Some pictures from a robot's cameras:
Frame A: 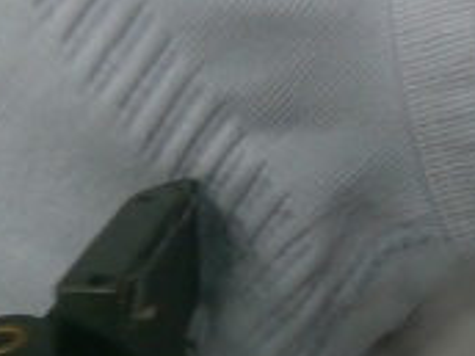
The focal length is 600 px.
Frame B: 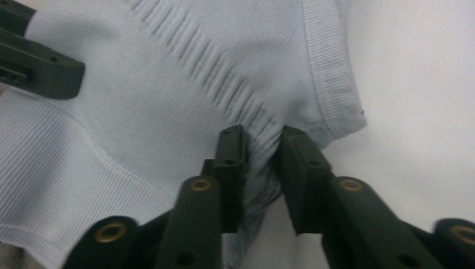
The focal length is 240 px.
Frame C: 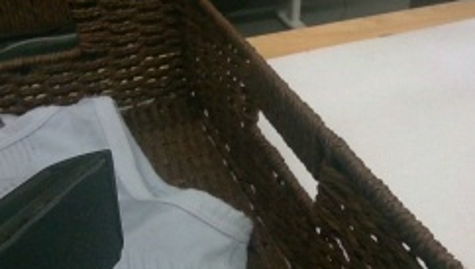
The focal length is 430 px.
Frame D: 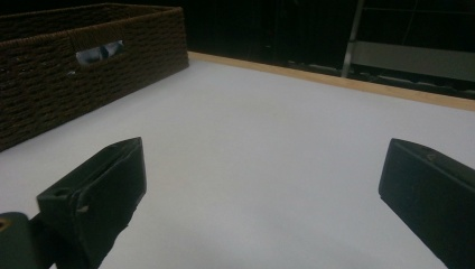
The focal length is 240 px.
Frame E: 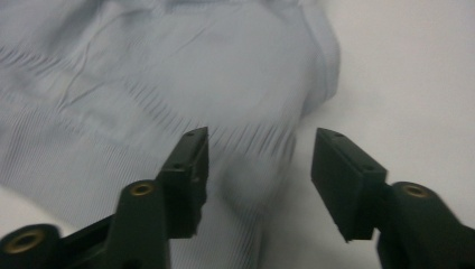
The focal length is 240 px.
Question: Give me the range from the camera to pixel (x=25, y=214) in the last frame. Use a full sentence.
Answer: Pixel (x=25, y=214) in the last frame sits 5.9 inches from the camera.

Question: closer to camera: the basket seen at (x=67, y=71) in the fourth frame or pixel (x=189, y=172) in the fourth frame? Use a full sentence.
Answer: Between the basket seen at (x=67, y=71) in the fourth frame and pixel (x=189, y=172) in the fourth frame, the one that comes first in depth is pixel (x=189, y=172) in the fourth frame.

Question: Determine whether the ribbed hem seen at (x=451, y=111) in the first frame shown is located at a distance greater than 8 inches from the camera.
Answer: No

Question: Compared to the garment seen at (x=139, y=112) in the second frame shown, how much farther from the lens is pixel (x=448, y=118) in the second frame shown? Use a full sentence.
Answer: Subtracting the depth of the garment seen at (x=139, y=112) in the second frame shown from that of pixel (x=448, y=118) in the second frame shown gives 1.7 inches.

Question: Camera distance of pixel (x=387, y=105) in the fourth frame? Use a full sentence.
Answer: From the lens, pixel (x=387, y=105) in the fourth frame is about 14.7 inches away.

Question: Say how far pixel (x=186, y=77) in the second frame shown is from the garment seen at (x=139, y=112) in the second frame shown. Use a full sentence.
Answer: The direct distance between pixel (x=186, y=77) in the second frame shown and the garment seen at (x=139, y=112) in the second frame shown works out to 1.0 inches.

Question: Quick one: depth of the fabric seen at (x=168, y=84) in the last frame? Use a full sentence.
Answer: The distance between the lens and the fabric seen at (x=168, y=84) in the last frame is 7.7 inches.

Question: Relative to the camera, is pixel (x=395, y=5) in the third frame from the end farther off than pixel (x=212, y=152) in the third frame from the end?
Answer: Yes

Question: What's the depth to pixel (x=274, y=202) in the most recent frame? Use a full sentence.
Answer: The depth of pixel (x=274, y=202) in the most recent frame is 5.9 inches.

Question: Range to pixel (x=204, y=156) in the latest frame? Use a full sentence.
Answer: The range from the camera to pixel (x=204, y=156) in the latest frame is 3.6 inches.

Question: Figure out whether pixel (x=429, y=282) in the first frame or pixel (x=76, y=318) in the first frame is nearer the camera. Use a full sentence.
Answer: When pixel (x=76, y=318) in the first frame and pixel (x=429, y=282) in the first frame are compared by distance to the camera, the closer is pixel (x=76, y=318) in the first frame.

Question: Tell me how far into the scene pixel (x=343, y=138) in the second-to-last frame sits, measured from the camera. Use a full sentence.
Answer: Relative to the camera, pixel (x=343, y=138) in the second-to-last frame sits at a depth of 12.2 inches.

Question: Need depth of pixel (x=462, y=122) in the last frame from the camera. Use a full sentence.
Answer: In camera coordinates, pixel (x=462, y=122) in the last frame has a depth of 6.9 inches.

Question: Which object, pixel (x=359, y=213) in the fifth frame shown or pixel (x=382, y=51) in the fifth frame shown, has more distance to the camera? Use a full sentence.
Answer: Checking pixel (x=359, y=213) in the fifth frame shown against pixel (x=382, y=51) in the fifth frame shown, the farther from the camera turns out to be pixel (x=382, y=51) in the fifth frame shown.

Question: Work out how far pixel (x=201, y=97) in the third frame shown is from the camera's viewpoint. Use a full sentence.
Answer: The distance from the camera to pixel (x=201, y=97) in the third frame shown is 14.9 inches.

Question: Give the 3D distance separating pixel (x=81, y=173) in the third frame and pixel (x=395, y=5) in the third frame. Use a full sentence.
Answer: The direct distance between pixel (x=81, y=173) in the third frame and pixel (x=395, y=5) in the third frame works out to 98.8 inches.

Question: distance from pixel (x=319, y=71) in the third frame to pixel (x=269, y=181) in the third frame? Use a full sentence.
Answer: The segment joining pixel (x=319, y=71) in the third frame and pixel (x=269, y=181) in the third frame has a length of 9.3 inches.

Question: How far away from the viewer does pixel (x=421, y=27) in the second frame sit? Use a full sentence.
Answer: Pixel (x=421, y=27) in the second frame appears at a camera distance of 6.6 inches.

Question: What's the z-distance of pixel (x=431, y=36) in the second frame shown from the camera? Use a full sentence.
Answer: The range from the camera to pixel (x=431, y=36) in the second frame shown is 6.4 inches.

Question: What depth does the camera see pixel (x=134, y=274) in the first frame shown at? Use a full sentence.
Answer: The distance between the lens and pixel (x=134, y=274) in the first frame shown is 2.9 inches.

